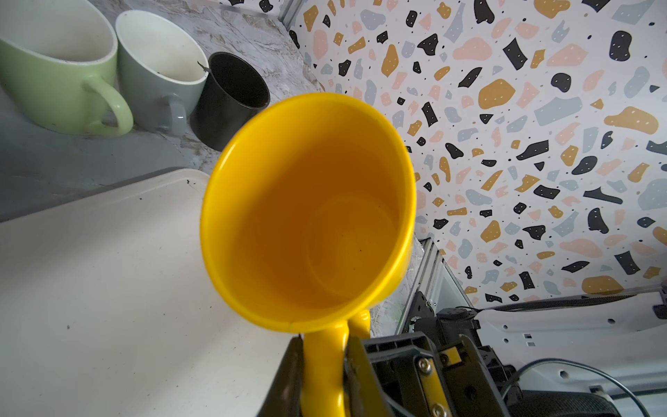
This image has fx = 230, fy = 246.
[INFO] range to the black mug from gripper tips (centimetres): 36.5
